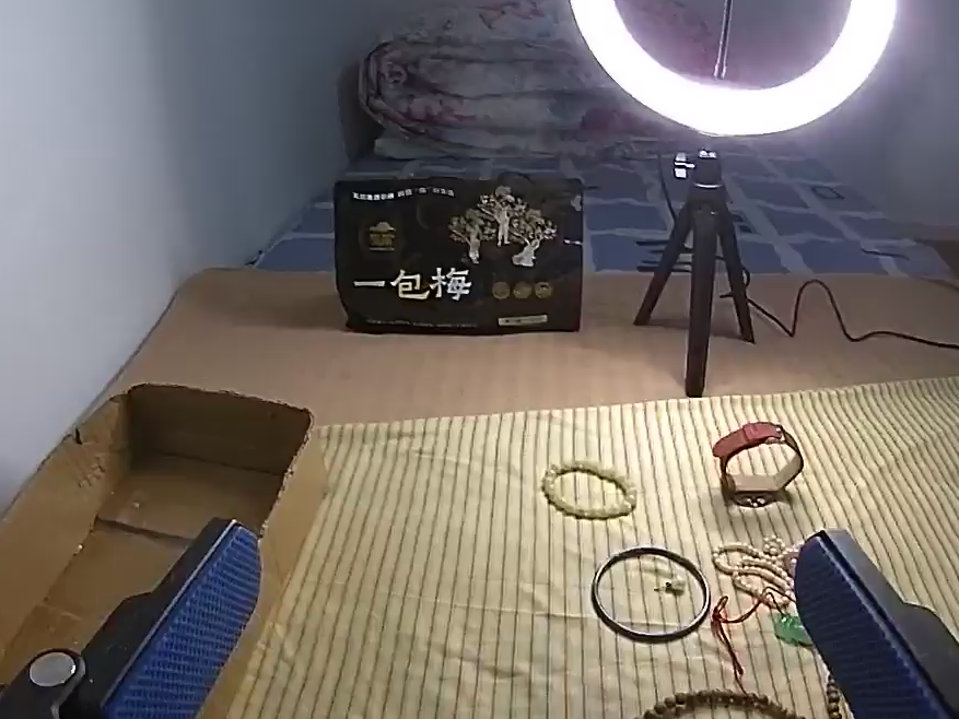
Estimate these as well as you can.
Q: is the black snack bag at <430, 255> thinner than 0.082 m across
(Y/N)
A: N
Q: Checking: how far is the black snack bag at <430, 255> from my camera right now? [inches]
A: approximately 24.5 in
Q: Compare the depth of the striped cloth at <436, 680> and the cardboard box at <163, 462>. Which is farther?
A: the cardboard box
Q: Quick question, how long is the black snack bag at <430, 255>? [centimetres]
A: approximately 23.1 cm
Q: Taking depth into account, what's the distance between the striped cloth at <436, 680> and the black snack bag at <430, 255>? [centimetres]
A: approximately 39.9 cm
